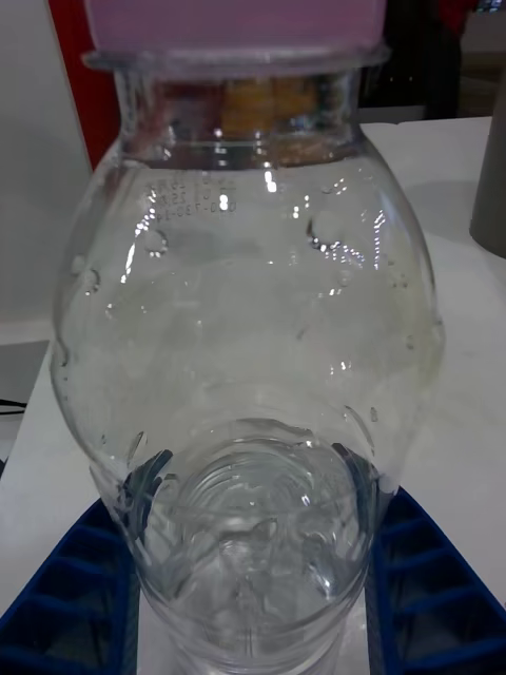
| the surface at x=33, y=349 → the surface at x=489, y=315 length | 1.087 m |
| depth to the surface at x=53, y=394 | 0.269 m |
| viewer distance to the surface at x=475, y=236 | 0.438 m |
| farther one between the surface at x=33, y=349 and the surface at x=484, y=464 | the surface at x=33, y=349 |
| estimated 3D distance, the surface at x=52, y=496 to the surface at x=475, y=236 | 0.453 m |
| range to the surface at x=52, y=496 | 0.219 m |
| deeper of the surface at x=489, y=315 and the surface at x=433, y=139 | the surface at x=433, y=139 |
